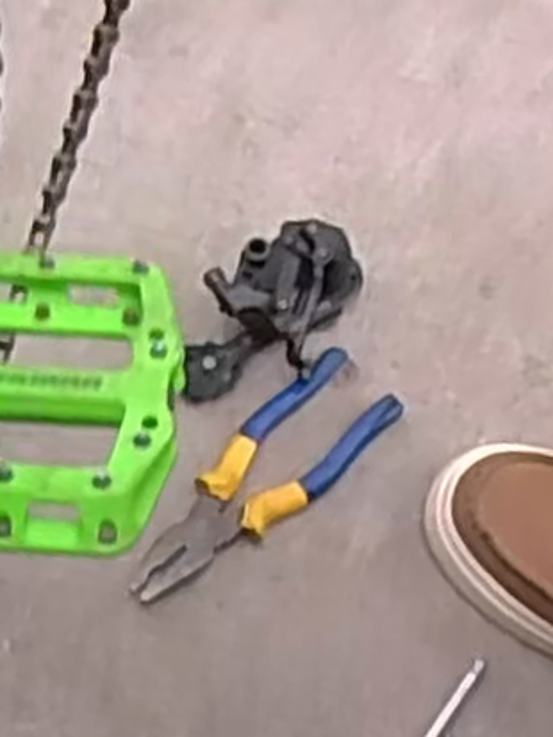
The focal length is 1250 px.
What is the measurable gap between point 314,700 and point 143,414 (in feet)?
1.092

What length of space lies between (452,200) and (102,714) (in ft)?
1.317

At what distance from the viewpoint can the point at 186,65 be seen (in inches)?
34.32

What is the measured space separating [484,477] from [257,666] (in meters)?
0.164

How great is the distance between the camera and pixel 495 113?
2.875ft

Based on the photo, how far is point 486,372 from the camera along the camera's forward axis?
79.0 centimetres

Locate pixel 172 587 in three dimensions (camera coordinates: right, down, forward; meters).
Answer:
(-0.059, 0.124, 0.698)

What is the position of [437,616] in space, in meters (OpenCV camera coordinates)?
(0.093, 0.143, 0.718)

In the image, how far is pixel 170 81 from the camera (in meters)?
0.866

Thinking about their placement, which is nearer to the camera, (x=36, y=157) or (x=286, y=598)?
(x=286, y=598)

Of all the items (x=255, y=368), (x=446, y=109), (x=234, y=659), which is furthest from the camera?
(x=446, y=109)

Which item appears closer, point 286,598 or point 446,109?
point 286,598

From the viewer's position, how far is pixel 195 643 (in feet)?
2.275

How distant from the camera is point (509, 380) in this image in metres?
0.790

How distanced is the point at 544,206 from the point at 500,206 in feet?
0.095

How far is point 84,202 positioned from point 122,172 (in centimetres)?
3.6

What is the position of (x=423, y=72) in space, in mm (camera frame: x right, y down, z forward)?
(97, -195, 881)

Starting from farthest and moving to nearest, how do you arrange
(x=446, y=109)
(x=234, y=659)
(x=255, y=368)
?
(x=446, y=109)
(x=255, y=368)
(x=234, y=659)

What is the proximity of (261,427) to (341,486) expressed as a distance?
0.059 meters

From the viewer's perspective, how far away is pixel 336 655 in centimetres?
70.1

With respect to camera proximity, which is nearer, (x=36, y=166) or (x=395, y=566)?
(x=395, y=566)

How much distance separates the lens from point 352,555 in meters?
0.729

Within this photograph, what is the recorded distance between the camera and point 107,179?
2.702 ft
